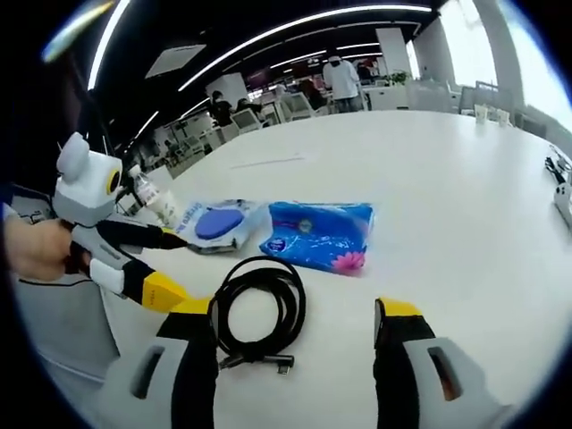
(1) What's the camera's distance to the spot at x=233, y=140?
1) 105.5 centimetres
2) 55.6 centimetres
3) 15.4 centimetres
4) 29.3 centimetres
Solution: 1
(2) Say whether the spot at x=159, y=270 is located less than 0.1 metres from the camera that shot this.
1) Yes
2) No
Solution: 2
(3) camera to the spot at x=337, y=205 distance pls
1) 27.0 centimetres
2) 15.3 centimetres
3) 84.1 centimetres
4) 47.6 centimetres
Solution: 1
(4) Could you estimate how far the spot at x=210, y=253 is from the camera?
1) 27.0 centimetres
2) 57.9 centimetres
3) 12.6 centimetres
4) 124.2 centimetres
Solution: 1
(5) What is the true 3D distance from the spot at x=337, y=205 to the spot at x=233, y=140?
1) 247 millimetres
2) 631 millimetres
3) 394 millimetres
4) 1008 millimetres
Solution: 4
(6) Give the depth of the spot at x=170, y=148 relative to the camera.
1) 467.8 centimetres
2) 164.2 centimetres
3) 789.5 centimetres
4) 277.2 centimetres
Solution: 1
